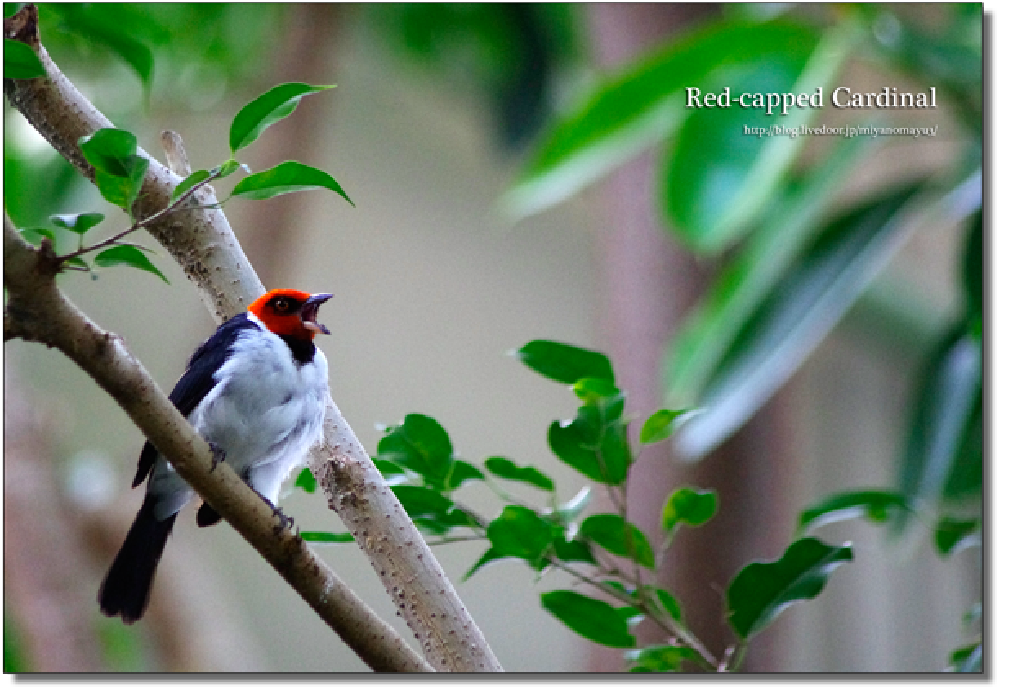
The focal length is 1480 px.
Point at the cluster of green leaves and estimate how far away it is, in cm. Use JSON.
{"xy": [580, 532], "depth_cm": 59.4}
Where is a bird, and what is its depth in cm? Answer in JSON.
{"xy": [236, 424], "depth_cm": 56.0}
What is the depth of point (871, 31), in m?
0.851
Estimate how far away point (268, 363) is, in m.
0.561
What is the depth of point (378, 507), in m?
0.525
